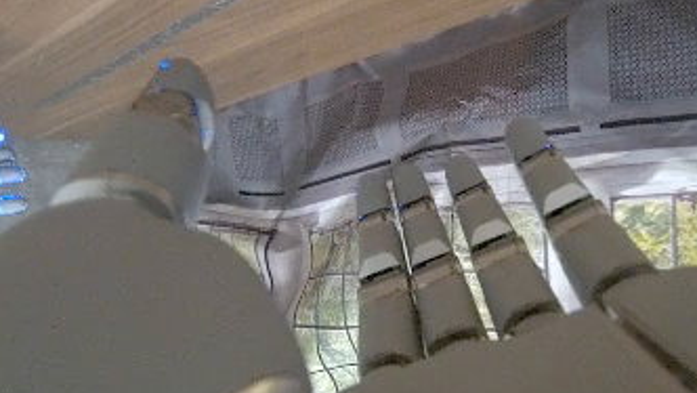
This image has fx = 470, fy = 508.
Q: How far from the spot at (303, 297) is the spot at (78, 66)?
[1] 0.11 m [2] 0.73 m [3] 0.21 m [4] 0.39 m
A: 4
Q: farther from camera: the spot at (78, 66) or the spot at (303, 297)?
[1] the spot at (303, 297) [2] the spot at (78, 66)
A: 1
Q: Would you say the spot at (85, 80) is behind the spot at (574, 66), depth-wise, from the camera's view?
[1] No [2] Yes
A: 2
Q: Depth reading at the spot at (34, 97)?
[1] 0.35 m [2] 0.68 m
A: 2
Q: Has the spot at (89, 78) got more than 2 m of space between it and the camera?
[1] Yes [2] No
A: 2
Q: depth from camera for the spot at (301, 249)
[1] 0.77 m [2] 0.38 m
A: 1
Q: Please give distance of the spot at (34, 97) from the spot at (301, 249).
[1] 0.41 m [2] 0.72 m
A: 1
